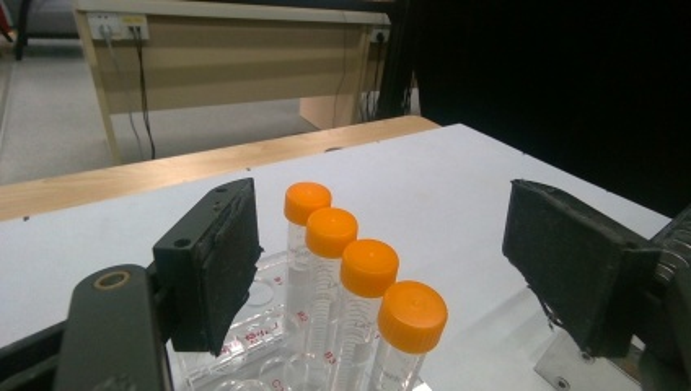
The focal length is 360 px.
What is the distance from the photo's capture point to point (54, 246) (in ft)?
0.90

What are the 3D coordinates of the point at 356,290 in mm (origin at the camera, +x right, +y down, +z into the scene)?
(4, 34, 125)

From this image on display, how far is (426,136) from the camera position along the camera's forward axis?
56.5 cm

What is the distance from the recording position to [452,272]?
0.30 metres

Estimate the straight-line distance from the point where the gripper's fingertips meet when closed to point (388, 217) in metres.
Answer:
0.25

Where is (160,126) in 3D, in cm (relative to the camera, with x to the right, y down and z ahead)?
(-109.5, -41.2, 209.1)

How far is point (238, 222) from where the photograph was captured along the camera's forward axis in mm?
82

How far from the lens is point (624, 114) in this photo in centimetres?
92.7

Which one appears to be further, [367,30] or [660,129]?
[367,30]

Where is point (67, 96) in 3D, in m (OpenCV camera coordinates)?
(-1.847, -0.657, 2.335)

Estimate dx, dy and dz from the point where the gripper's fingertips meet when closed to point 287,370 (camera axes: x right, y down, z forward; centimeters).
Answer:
(-3.3, 6.9, 3.2)

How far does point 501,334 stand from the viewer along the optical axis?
25.4 cm

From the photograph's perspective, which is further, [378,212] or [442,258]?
[378,212]

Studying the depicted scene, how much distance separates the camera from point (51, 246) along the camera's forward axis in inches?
10.75

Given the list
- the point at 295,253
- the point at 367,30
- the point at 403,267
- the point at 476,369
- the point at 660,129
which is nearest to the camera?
the point at 295,253

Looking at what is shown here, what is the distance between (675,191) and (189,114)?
2363 mm

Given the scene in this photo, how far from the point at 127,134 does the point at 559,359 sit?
1806mm

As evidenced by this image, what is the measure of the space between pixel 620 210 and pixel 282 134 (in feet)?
6.40

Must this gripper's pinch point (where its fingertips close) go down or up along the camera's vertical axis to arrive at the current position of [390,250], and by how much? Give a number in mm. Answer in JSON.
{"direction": "down", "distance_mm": 18}

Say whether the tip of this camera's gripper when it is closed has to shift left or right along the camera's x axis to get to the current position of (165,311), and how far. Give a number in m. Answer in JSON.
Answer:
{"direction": "left", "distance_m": 0.043}

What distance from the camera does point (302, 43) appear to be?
5.245 ft

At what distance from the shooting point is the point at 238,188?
0.09m

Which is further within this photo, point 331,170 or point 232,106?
point 232,106

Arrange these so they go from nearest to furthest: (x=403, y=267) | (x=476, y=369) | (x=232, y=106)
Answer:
(x=476, y=369), (x=403, y=267), (x=232, y=106)

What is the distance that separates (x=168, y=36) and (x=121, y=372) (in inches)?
60.35

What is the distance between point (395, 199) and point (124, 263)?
259 millimetres
